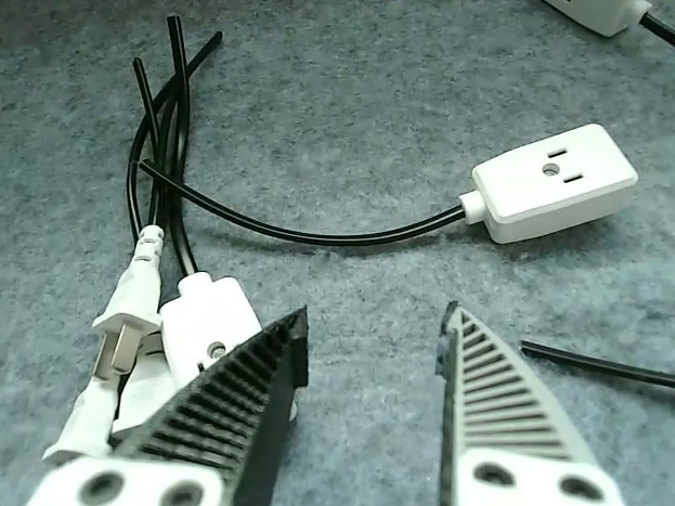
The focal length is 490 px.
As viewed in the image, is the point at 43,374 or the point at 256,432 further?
the point at 43,374

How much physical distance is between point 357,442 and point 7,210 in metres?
0.17

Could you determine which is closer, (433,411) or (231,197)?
(433,411)

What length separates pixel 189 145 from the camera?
216 mm

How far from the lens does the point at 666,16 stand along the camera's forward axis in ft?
0.79

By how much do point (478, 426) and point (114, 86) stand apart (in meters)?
0.23

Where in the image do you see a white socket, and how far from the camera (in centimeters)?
(552,184), 16.7 centimeters

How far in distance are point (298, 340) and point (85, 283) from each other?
0.11m

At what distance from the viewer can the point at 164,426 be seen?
8.7cm

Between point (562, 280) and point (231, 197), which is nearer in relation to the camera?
point (562, 280)

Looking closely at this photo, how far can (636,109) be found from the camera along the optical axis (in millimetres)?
210

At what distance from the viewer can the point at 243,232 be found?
190 mm

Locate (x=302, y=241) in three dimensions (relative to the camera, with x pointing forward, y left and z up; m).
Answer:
(0.181, 0.013, 0.004)

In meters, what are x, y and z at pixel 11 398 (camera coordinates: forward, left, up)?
(0.163, 0.109, -0.049)

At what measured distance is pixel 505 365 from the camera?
96 millimetres

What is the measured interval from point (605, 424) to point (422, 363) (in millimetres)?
56

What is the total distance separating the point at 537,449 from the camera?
0.08 metres

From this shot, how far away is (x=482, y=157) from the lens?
0.20 meters
